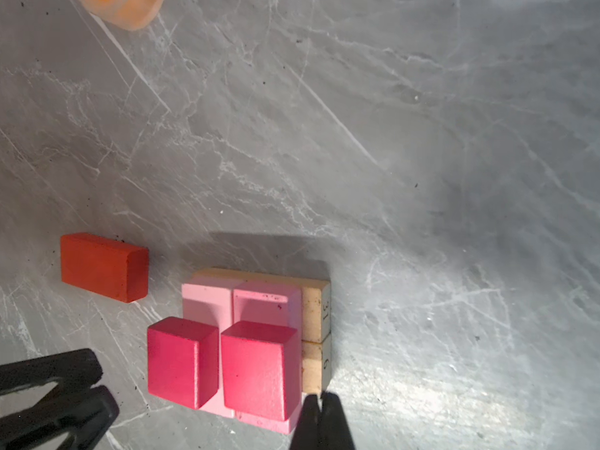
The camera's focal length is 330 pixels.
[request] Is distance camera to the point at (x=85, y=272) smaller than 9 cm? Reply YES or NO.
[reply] NO.
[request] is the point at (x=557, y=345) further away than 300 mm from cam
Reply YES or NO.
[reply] NO.
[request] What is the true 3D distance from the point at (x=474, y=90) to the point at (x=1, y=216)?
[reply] Looks like 34.4 cm.
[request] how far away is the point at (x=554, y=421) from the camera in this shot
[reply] The point at (x=554, y=421) sits about 13.0 cm away.
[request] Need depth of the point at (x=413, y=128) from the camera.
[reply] Approximately 14.2 cm.
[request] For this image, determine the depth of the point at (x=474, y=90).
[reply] Depth: 13.1 cm.
